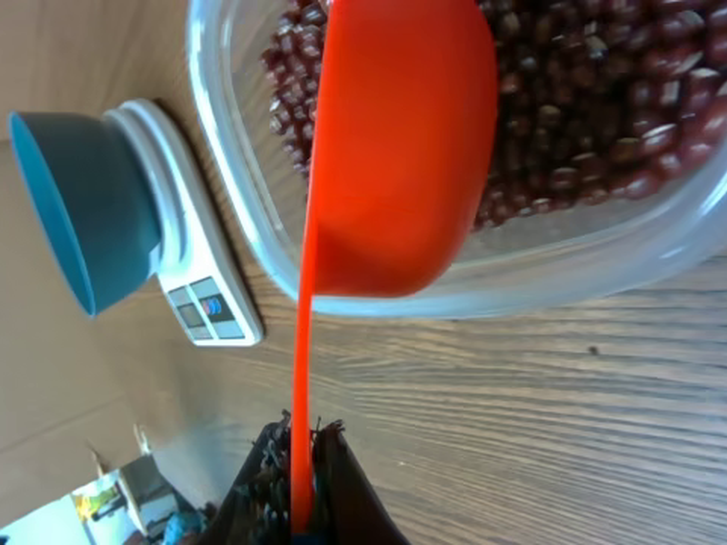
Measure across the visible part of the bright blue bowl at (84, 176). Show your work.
Actual size ≈ 13.7 cm
Opposite edges: (56, 114), (132, 291)
Size in pixels = sqrt((132 - 56)^2 + (291 - 114)^2) = 193 px
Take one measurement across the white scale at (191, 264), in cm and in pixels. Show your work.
Actual size ≈ 21.4 cm
Opposite edges: (126, 102), (225, 346)
Size in pixels = sqrt((225 - 126)^2 + (346 - 102)^2) = 263 px
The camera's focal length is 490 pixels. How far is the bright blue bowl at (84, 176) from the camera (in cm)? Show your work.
Depth = focal length * actual size / size in pixels = 490 * 13.7 / 193 = 34.8 cm
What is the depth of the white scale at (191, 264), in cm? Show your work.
Depth = focal length * actual size / size in pixels = 490 * 21.4 / 263 = 39.9 cm
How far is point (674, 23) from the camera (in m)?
0.094
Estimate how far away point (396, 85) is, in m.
0.088
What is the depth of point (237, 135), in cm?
17.9
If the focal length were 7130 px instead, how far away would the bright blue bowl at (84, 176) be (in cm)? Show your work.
Depth = focal length * actual size / size in pixels = 7130 * 13.7 / 193 = 506.1 cm
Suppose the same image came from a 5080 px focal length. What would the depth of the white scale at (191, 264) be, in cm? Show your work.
Depth = focal length * actual size / size in pixels = 5080 * 21.4 / 263 = 413.4 cm
